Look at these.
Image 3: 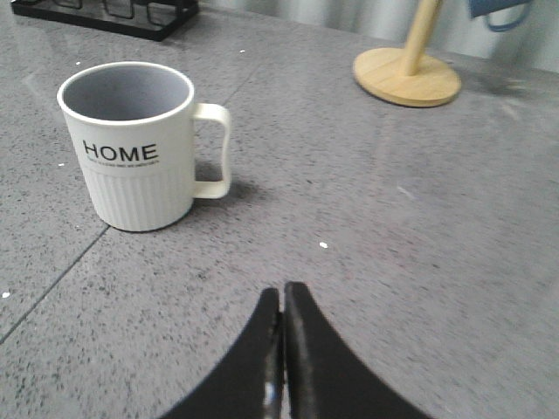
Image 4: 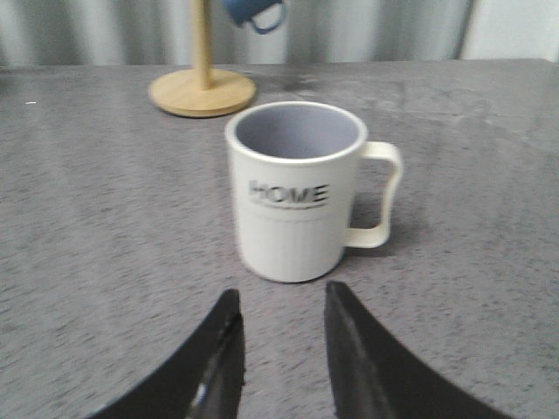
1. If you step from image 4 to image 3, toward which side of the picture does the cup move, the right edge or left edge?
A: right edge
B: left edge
B
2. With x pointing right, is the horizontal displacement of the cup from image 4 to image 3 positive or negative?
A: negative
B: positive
A
